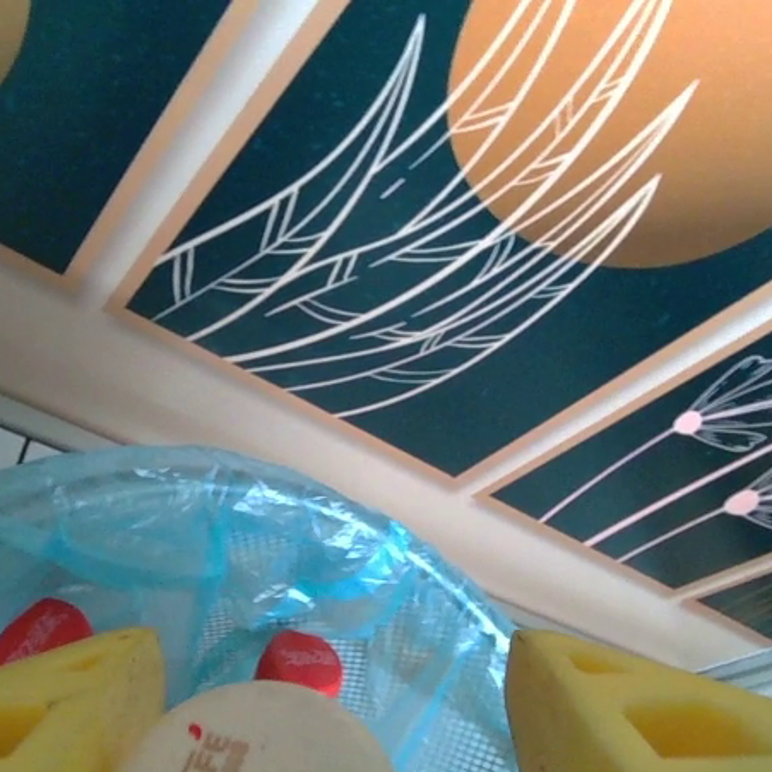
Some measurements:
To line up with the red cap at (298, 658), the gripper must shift left.
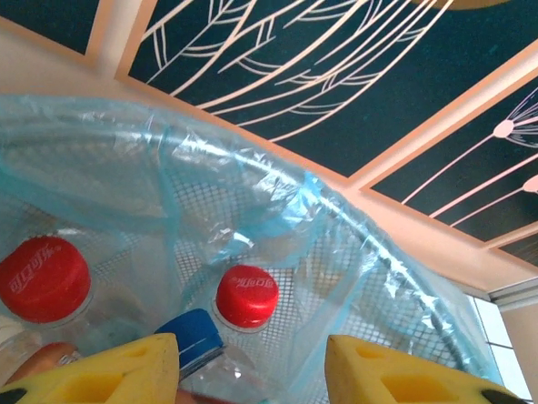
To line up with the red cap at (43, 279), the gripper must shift left.
